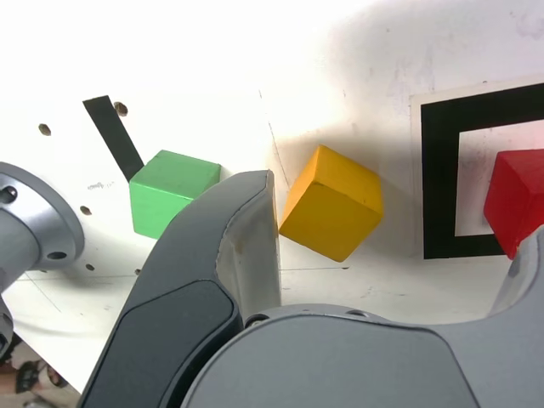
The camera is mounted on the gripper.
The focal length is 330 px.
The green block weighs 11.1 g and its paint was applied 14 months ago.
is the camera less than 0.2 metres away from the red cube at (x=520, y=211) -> Yes
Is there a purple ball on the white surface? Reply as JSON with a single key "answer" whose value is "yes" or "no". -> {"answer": "no"}
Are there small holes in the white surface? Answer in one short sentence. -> Yes, there are a few small holes in the white surface.
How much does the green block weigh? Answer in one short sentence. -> The green block weighs 11.1 g.
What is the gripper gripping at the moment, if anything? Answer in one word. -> Nothing
